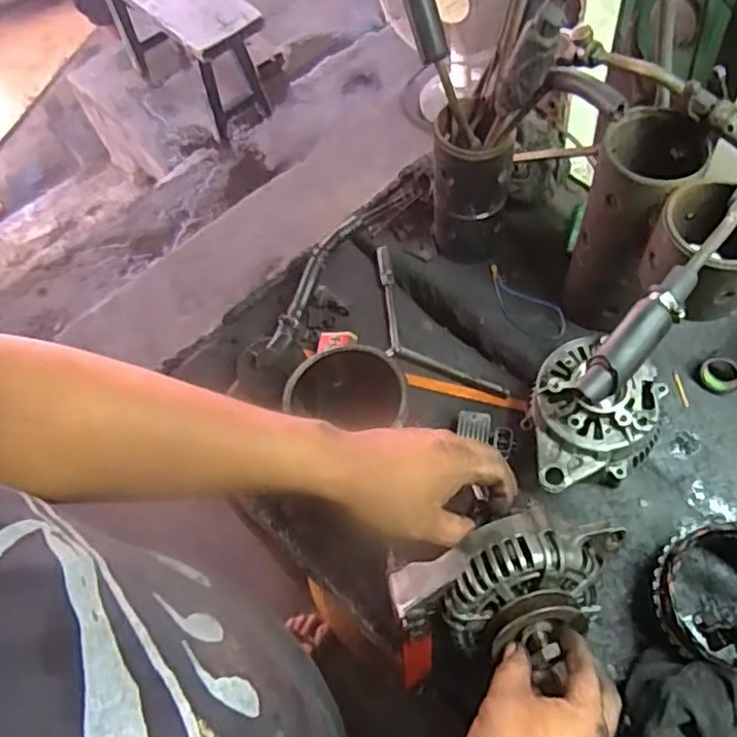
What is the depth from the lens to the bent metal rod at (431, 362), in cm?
75.6
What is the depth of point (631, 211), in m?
0.603
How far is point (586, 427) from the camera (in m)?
0.607
